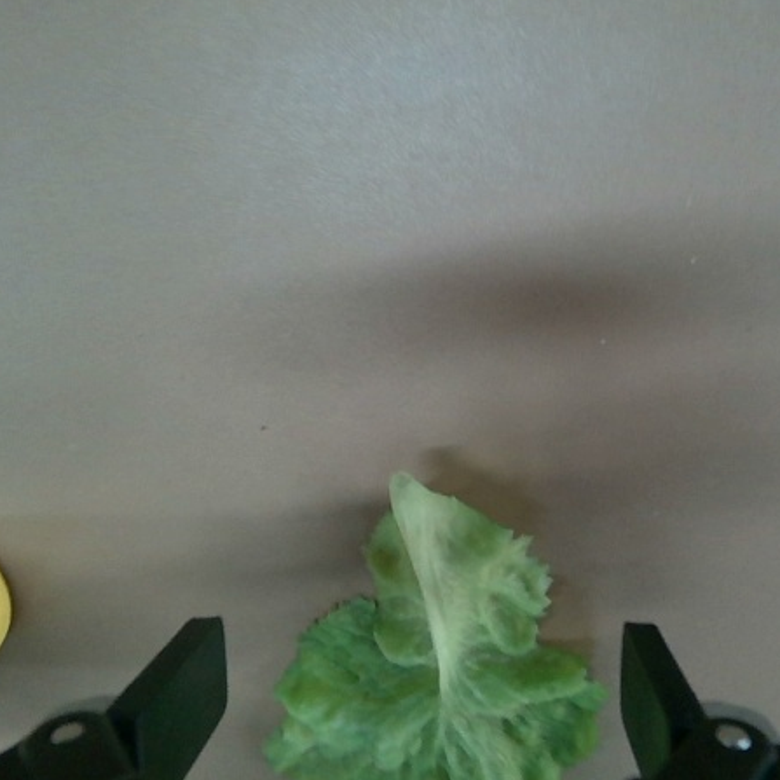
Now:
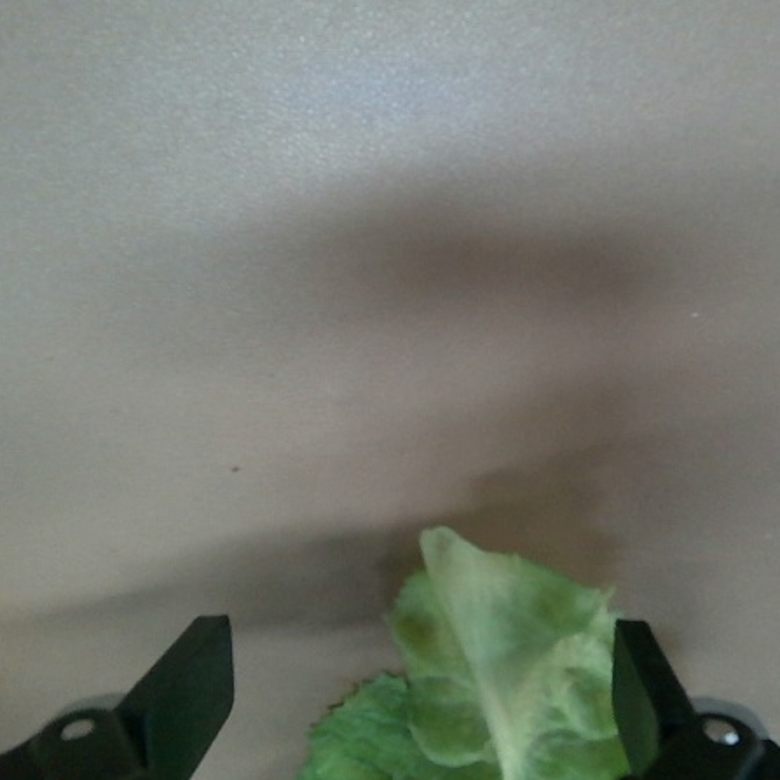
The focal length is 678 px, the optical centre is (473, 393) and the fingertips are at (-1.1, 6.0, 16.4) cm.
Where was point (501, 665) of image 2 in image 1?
[440, 581]
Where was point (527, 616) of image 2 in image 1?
[460, 544]
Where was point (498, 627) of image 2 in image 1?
[439, 551]
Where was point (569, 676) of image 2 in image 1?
[494, 602]
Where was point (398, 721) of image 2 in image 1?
[367, 635]
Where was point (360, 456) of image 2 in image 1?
[354, 426]
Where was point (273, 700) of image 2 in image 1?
[273, 610]
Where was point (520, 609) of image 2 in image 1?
[456, 538]
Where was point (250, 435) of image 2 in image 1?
[276, 404]
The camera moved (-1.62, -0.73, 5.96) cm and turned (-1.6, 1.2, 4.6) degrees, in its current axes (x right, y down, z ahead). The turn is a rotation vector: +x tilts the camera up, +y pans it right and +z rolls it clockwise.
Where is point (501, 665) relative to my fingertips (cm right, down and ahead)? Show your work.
Match in image 1: (440, 581)
Lens distortion: small
Corrected for the turn = (440, 581) rotated by (1.6, -1.2, -4.6) degrees = (440, 564)
Parallax in y = 564 - 665 = -101 px
Pixels from centre = 564 - 393 = 171 px
Depth = (focal length × move down - pixels from centre × move ahead) / parallax = (678 × (-0.73) - 171 × 5.96) / (-101) = (-494.94 - 1019.16) / (-101) = -1514.1 / (-101) = 15.0 cm
Right of the camera = (x - centre x) × depth / focal length = (501 - 473) × 15.0 / 678 = 0.6 cm
Down from the camera = (y - centre y) × depth / focal length = (665 - 393) × 15.0 / 678 = 6.0 cm
From the fingertips = (right, down, depth) - fingertips = (0.6, 6.0, 15.0) - (-1.1, 6.0, 16.4) = (1.7, 0.0, -1.4) cm
Between the fingers? yes
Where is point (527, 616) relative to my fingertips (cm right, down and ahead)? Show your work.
Match in image 1: (460, 544)
Lens distortion: small
Corrected for the turn = (460, 544) rotated by (1.6, -1.2, -4.6) degrees = (457, 525)
Parallax in y = 525 - 616 = -91 px
Pixels from centre = 525 - 393 = 132 px
Depth = (focal length × move down - pixels from centre × move ahead) / parallax = (678 × (-0.73) - 132 × 5.96) / (-91) = (-494.94 - 786.72) / (-91) = -1281.66 / (-91) = 14.1 cm
Right of the camera = (x - centre x) × depth / focal length = (527 - 473) × 14.1 / 678 = 1.1 cm
Down from the camera = (y - centre y) × depth / focal length = (616 - 393) × 14.1 / 678 = 4.6 cm
From the fingertips = (right, down, depth) - fingertips = (1.1, 4.6, 14.1) - (-1.1, 6.0, 16.4) = (2.2, -1.4, -2.3) cm
Between the fingers? maybe
